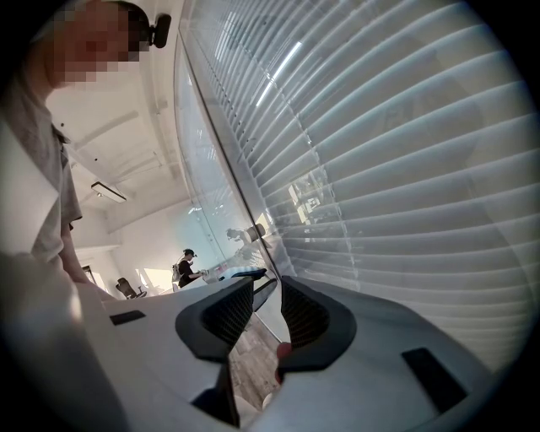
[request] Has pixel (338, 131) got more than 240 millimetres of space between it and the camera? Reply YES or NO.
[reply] NO
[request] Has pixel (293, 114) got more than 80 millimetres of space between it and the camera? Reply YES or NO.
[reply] YES
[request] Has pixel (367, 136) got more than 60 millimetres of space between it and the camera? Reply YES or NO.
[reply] YES
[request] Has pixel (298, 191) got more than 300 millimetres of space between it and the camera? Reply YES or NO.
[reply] NO
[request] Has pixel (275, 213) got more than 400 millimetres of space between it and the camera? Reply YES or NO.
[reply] NO
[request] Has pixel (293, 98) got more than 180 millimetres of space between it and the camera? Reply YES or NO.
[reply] NO
